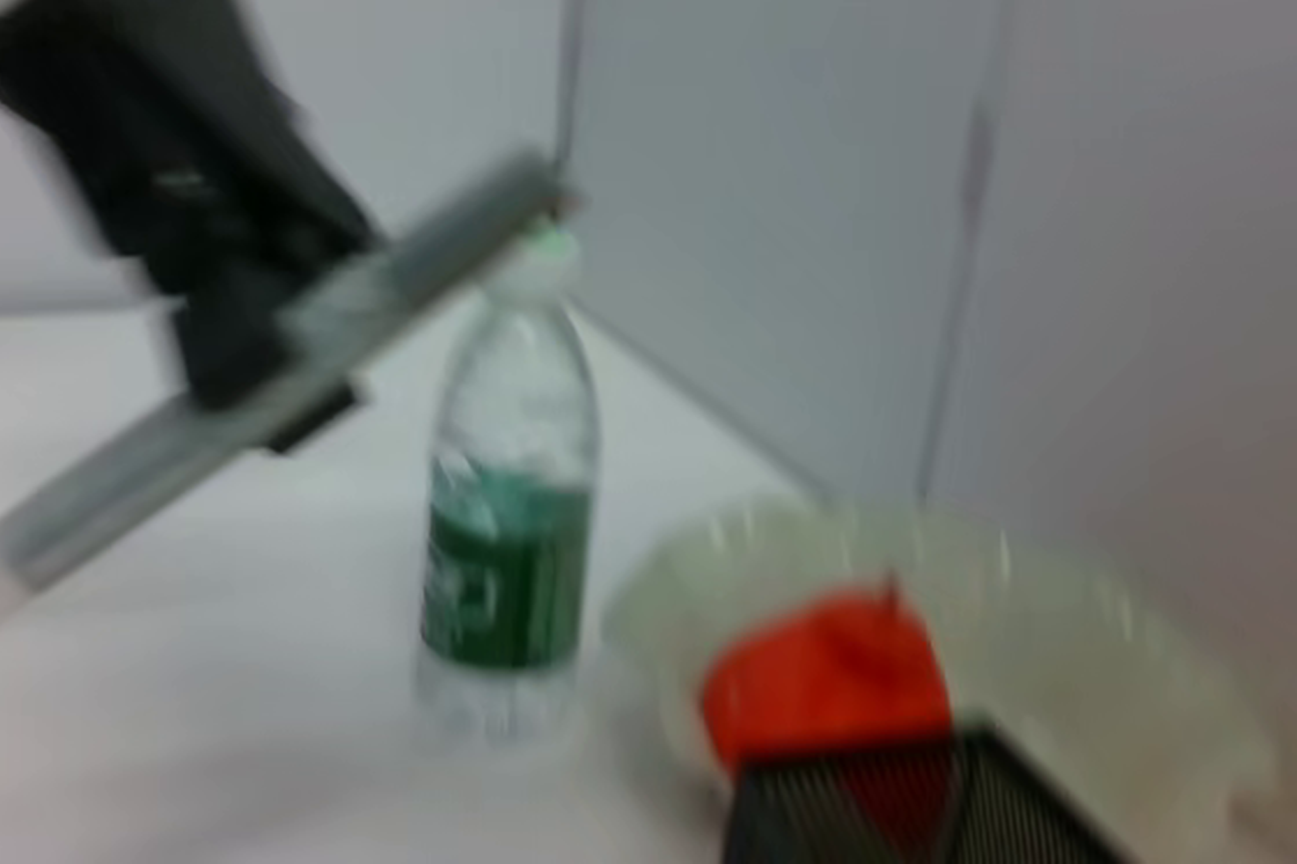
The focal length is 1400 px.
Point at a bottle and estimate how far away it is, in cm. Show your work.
Pixel: (517, 425)
Edges: (430, 474), (594, 491)
Apparent size = sqrt((594 - 430)**2 + (491 - 474)**2) = 165 px
Real size ~ 5.7 cm
Depth = focal length * real size / apparent size = 1400 * 5.7 / 165 = 48.4 cm
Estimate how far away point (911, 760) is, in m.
0.345
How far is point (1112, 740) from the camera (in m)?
0.508
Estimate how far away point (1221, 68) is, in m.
0.501
